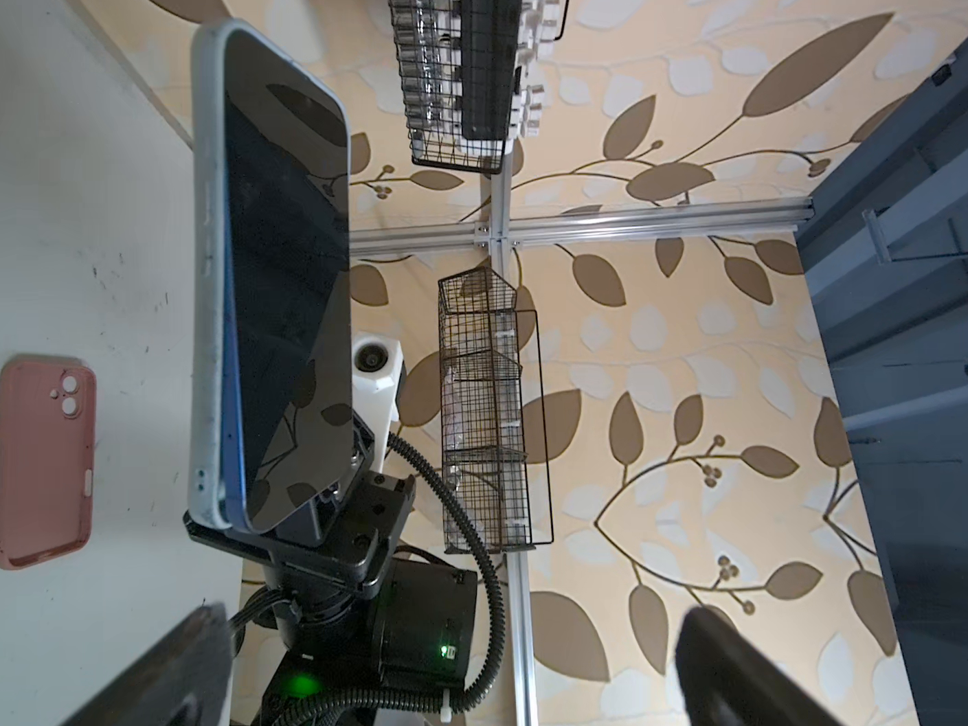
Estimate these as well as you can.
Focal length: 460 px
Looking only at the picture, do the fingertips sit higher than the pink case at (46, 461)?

No.

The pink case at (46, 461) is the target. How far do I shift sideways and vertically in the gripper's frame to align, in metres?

0.338 to the left; 0.146 down

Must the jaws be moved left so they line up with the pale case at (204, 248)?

Yes.

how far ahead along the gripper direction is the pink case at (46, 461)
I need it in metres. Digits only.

0.247

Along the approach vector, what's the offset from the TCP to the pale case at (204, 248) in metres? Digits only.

0.070

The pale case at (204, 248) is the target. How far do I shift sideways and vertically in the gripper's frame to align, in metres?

0.071 to the left; 0.058 up

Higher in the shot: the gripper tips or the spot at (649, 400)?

The spot at (649, 400).

